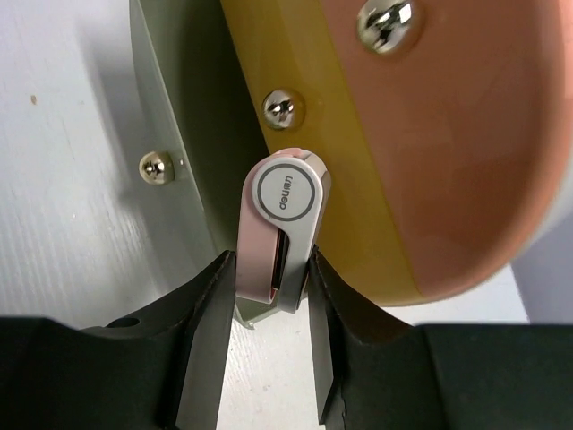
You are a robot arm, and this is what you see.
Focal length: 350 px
How wide is the chrome knob located at [283, 107] from the gripper's point of view?
Answer:
0.021 m
If I'm looking through this camera, how far away is the round metal knob located at [156, 165]?
Answer:
0.217 m or so.
How much is the distance from the round metal knob located at [156, 165] to the chrome knob located at [283, 107]?
Answer:
0.092 m or so.
what depth is the chrome knob located at [283, 107] at
Answer:
It's about 0.176 m away.
